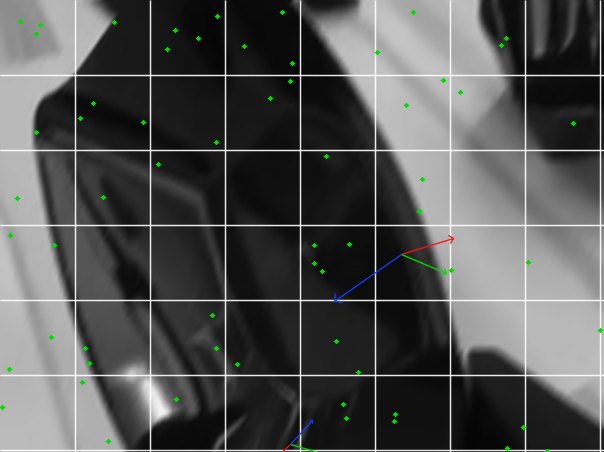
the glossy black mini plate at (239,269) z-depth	0.130 m.
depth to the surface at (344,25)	0.383 m.
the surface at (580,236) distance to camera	0.276 m.
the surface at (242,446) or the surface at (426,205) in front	The surface at (242,446).
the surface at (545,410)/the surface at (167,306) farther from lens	The surface at (167,306).
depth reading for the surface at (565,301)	0.255 m.
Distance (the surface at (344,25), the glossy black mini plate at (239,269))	0.275 m.
